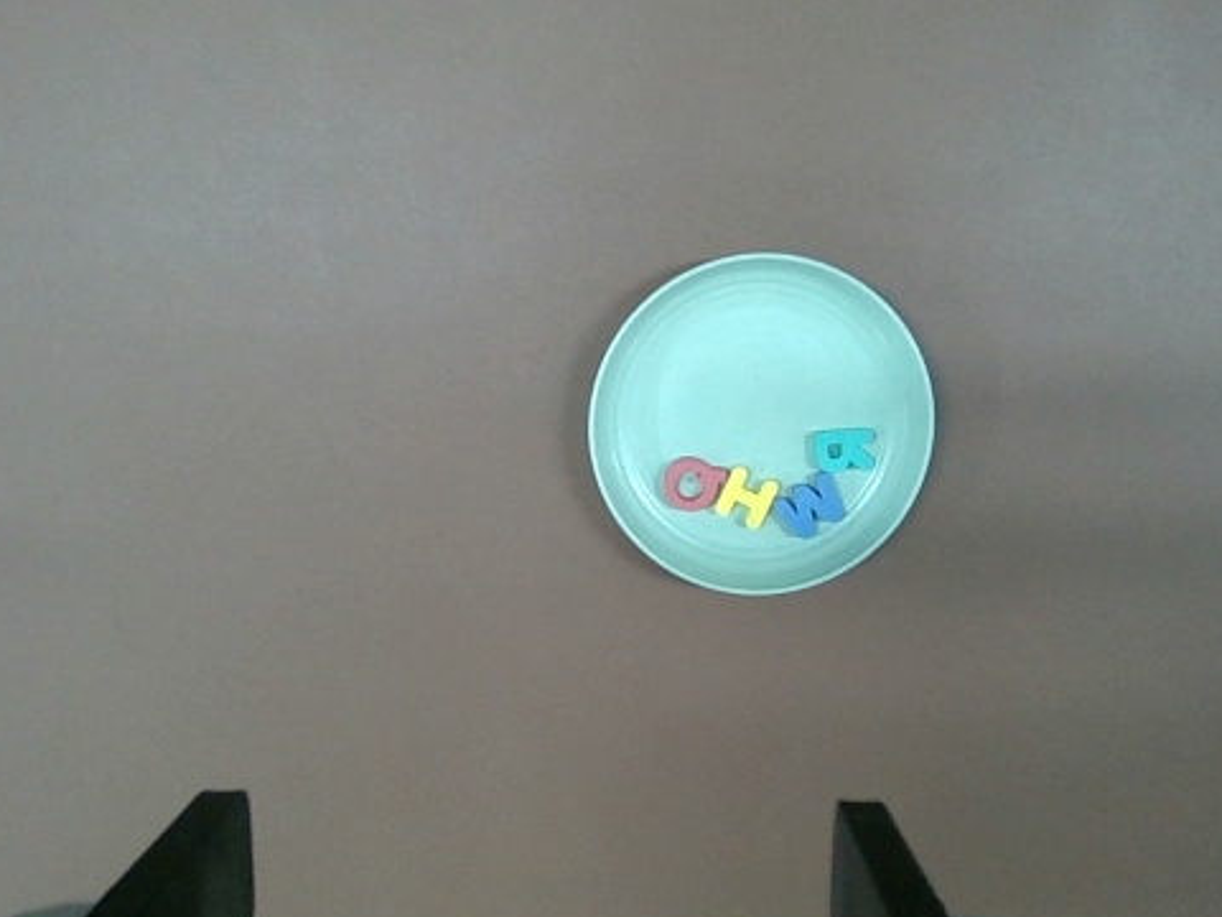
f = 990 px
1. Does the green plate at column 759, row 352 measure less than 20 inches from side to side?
Yep.
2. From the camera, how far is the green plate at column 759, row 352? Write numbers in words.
Twenty-three inches.
